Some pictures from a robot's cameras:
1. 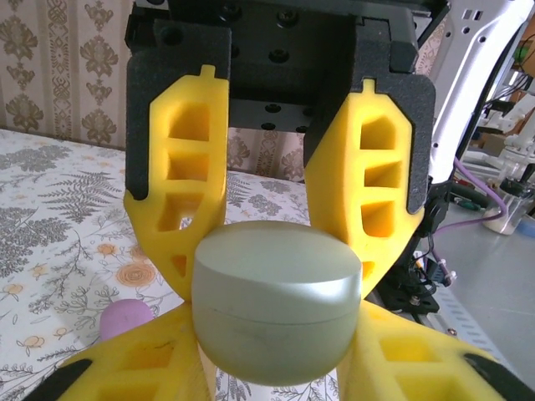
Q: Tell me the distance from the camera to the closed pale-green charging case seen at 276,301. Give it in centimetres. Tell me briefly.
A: Somewhere near 6 cm.
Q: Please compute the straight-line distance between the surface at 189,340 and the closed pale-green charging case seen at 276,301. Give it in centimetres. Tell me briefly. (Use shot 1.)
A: 2 cm or so.
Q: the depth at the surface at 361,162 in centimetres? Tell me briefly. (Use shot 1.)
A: 9 cm from the camera.
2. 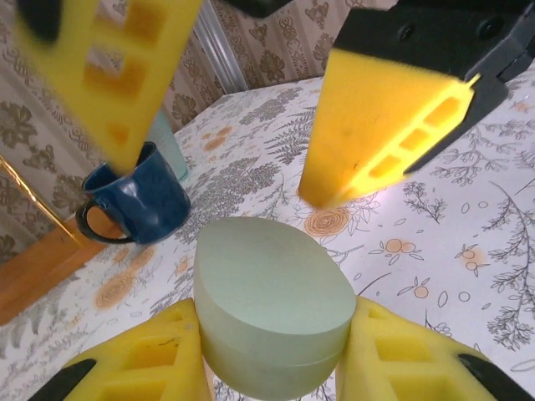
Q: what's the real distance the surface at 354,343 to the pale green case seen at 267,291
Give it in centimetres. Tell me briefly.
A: Around 2 cm.
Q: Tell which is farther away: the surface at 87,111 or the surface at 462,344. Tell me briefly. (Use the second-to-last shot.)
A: That would be the surface at 87,111.
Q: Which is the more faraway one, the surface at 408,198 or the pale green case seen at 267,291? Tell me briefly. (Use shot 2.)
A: The surface at 408,198 is the farther one.
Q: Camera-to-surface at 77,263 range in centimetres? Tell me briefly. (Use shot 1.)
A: I'd estimate 34 cm.
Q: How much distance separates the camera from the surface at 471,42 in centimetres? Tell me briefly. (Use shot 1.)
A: Maybe 32 cm.
